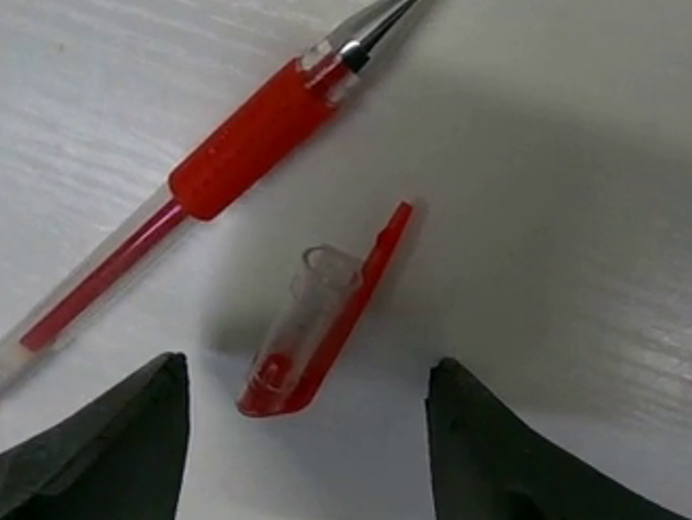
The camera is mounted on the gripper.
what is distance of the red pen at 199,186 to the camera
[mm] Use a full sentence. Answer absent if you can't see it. In this image, the depth of the red pen at 199,186 is roughly 135 mm.
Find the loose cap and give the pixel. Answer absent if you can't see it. 320,310
